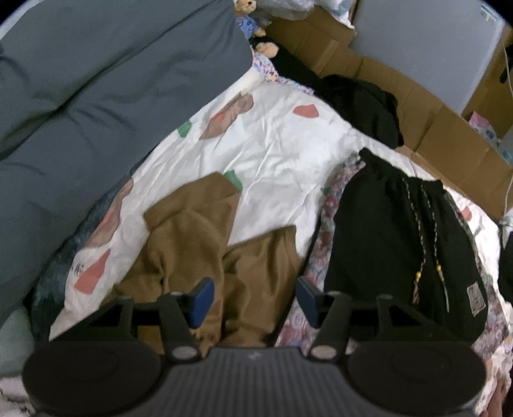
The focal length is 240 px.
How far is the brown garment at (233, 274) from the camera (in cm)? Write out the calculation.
Real size ≈ 24.7 cm
Opposite edges: (149, 232), (289, 302)
Size in pixels = √((289 - 149)² + (302 - 232)²) = 157 px
Depth = focal length · real size / size in pixels = 240 · 24.7 / 157 = 37.8 cm
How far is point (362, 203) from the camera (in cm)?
46.4
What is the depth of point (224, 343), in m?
0.29
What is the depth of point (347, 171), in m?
0.49
